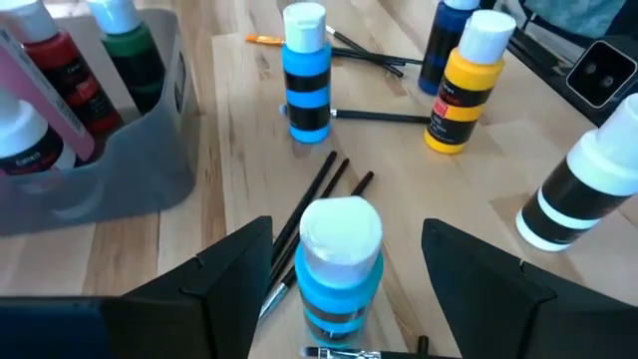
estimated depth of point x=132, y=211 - 21.7 cm
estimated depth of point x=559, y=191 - 17.2 cm
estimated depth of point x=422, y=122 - 27.5 cm
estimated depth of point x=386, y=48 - 35.2 cm
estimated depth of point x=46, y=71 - 22.2 cm
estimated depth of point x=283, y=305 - 18.2 cm
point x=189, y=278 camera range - 6.6 cm
